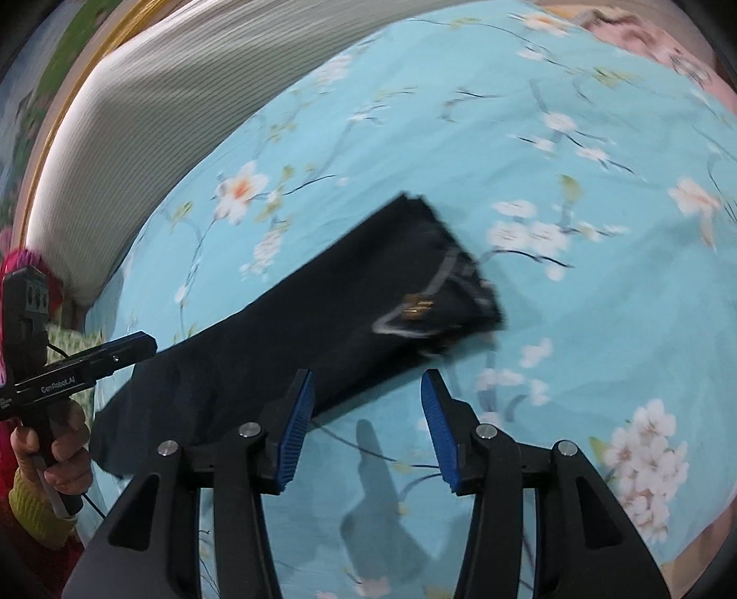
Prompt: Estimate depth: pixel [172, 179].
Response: approx. 42.2 cm

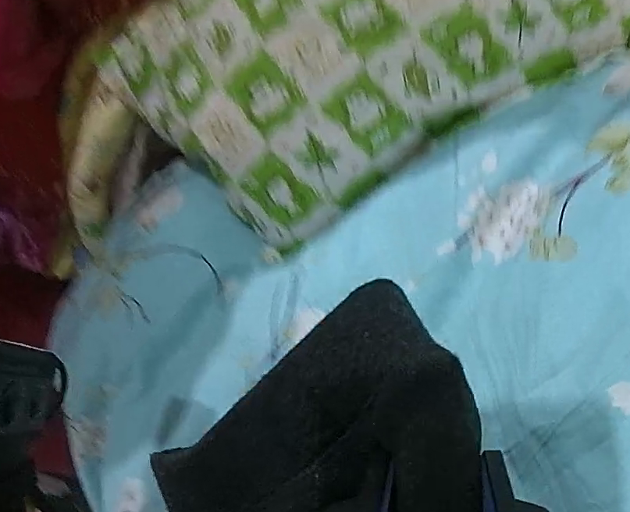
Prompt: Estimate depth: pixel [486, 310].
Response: approx. 19.1 cm

